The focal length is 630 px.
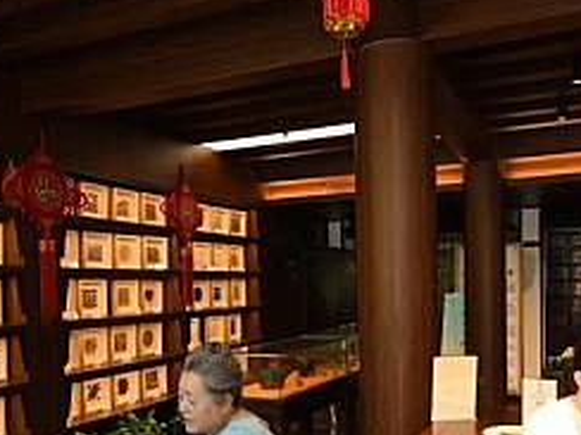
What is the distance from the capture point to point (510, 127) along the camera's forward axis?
269 inches

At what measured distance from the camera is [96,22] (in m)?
3.90

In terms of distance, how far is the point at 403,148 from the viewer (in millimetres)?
3484

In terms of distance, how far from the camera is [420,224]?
11.4 ft

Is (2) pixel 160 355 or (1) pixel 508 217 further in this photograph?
(1) pixel 508 217

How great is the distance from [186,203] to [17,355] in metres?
1.74

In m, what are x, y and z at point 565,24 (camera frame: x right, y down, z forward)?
(1.45, -0.98, 3.46)

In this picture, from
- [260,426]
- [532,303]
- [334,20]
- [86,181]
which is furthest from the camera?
[532,303]

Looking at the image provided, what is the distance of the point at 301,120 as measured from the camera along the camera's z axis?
6.12m

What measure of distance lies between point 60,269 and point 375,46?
9.80 feet

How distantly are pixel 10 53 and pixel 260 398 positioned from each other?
281cm

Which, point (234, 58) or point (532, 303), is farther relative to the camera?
point (532, 303)

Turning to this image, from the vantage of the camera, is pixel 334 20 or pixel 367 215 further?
pixel 367 215

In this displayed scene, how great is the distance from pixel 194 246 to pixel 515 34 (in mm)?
3893

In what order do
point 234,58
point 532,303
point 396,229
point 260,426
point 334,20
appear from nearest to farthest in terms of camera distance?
point 260,426
point 334,20
point 396,229
point 234,58
point 532,303

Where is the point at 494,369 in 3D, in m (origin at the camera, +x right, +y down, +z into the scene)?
(2.37, 1.80, 7.11)

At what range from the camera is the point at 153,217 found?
614 cm

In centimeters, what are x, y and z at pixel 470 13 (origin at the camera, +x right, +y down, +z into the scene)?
(97, -107, 357)

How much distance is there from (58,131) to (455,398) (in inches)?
145

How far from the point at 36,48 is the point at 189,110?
1.70 meters

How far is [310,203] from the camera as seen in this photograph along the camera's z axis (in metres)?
7.95

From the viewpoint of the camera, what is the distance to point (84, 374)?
513cm

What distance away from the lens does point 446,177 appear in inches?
313
